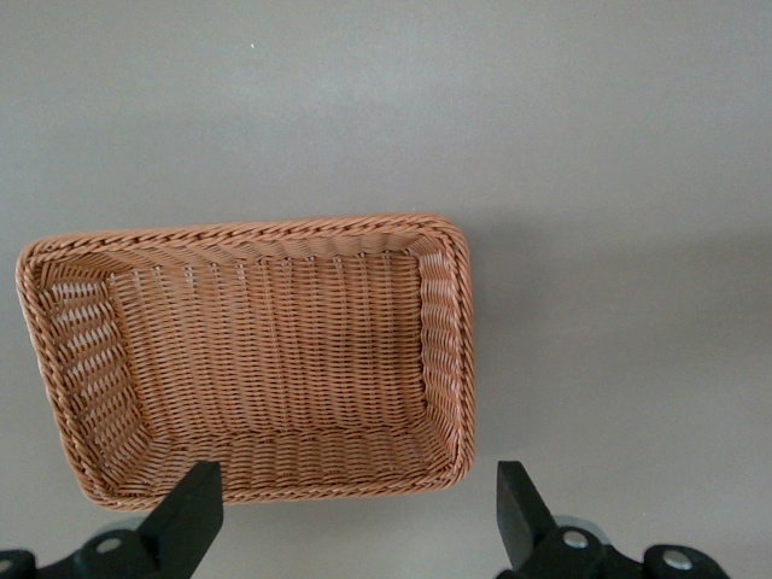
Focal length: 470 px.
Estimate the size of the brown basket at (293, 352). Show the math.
Actual size ~ 33.8 cm
Edge pixels: (43, 375), (472, 349)
Size in pixels = sqrt((472 - 43)**2 + (375 - 349)**2) = 430 px
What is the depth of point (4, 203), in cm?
39.1
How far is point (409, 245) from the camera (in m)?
0.390
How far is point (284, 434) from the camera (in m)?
0.446
